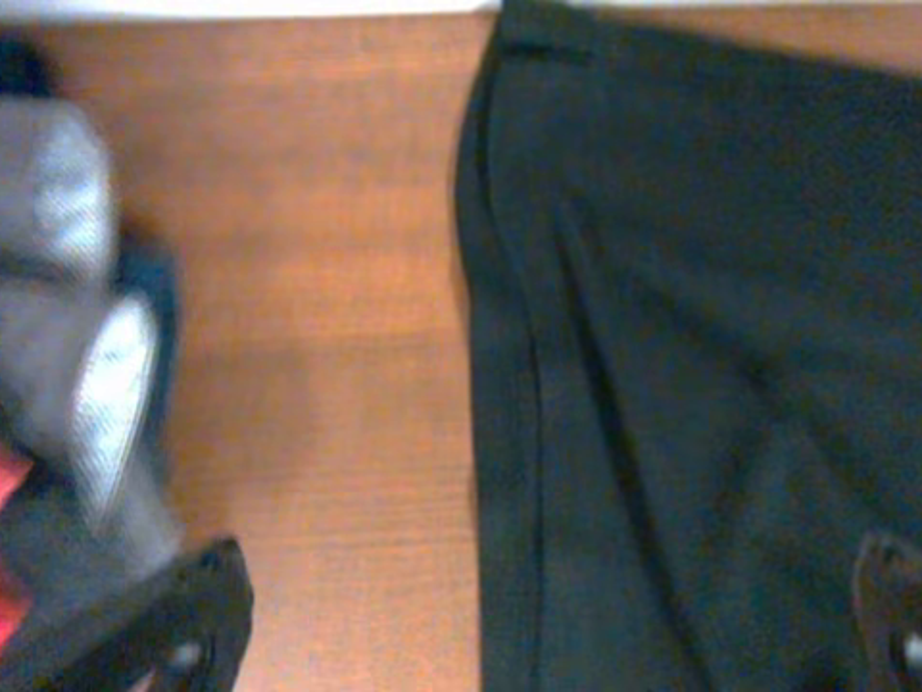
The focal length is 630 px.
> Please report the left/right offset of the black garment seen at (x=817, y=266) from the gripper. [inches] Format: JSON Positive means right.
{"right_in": 5.0}
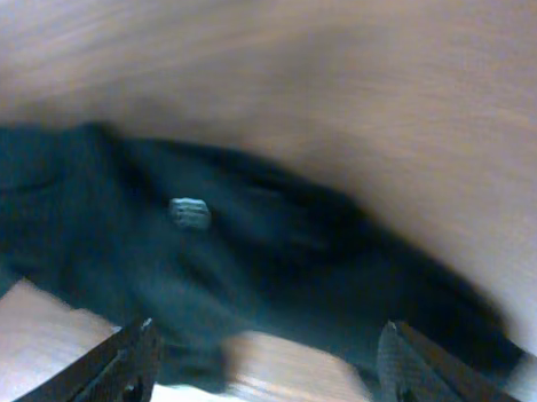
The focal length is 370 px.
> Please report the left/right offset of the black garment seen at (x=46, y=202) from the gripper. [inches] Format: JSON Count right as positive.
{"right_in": -7.7}
